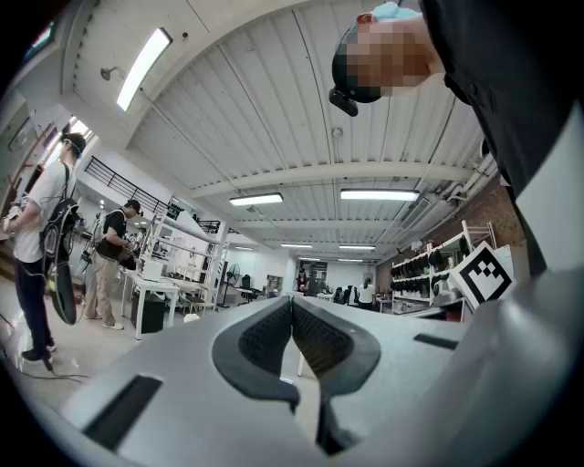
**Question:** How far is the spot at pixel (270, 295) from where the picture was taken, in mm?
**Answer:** 3521 millimeters or so.

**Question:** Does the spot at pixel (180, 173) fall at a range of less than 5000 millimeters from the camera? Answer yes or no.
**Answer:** Yes

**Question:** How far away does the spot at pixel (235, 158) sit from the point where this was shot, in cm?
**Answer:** 205.9 centimeters, roughly.

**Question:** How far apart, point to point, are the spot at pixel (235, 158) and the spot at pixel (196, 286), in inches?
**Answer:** Around 114.2 inches.

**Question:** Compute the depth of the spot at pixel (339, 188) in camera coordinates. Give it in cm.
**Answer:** The spot at pixel (339, 188) sits about 246.8 centimeters away.

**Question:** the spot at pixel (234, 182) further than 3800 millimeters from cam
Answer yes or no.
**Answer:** No

